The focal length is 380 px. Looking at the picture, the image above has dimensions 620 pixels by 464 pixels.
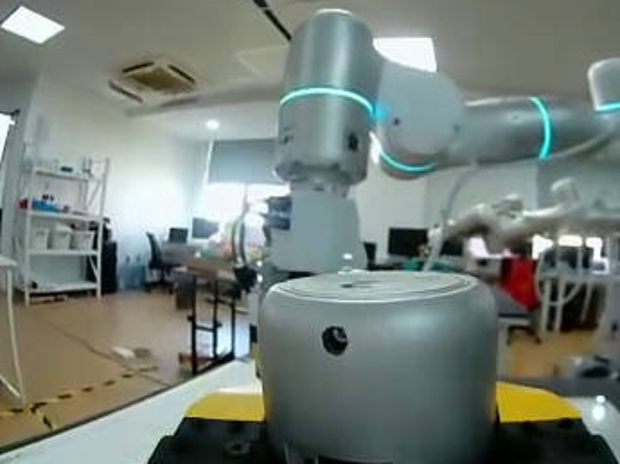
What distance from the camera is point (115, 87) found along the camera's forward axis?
4.064 m

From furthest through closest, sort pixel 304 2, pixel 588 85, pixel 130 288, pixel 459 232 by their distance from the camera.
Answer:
pixel 130 288
pixel 588 85
pixel 304 2
pixel 459 232

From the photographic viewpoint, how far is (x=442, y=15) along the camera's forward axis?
2307mm

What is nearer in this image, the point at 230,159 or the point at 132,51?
the point at 132,51

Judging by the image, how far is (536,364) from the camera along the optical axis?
8.477 ft

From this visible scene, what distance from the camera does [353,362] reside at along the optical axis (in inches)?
2.53

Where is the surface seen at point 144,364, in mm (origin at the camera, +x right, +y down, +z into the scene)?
(-1213, 920, 2427)

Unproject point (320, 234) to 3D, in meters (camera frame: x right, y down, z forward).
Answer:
(0.010, 0.002, 0.340)

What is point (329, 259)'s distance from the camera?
0.336 m

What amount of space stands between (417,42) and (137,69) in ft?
9.571

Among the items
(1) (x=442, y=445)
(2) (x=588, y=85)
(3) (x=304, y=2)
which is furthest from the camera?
(2) (x=588, y=85)

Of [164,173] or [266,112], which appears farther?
[164,173]

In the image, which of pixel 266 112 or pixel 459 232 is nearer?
pixel 459 232

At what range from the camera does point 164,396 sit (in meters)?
0.436

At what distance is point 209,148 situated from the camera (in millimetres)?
5637

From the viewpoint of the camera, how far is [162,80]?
390.2cm

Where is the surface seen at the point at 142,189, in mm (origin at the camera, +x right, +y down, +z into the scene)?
(-2443, -578, 5123)

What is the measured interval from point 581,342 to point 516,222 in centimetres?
289.2

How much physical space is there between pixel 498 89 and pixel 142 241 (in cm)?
495.3

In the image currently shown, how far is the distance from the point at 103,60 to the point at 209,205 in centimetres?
262.1

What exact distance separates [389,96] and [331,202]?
134 millimetres

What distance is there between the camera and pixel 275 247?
1.168 feet

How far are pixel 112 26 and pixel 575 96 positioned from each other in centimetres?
446.8
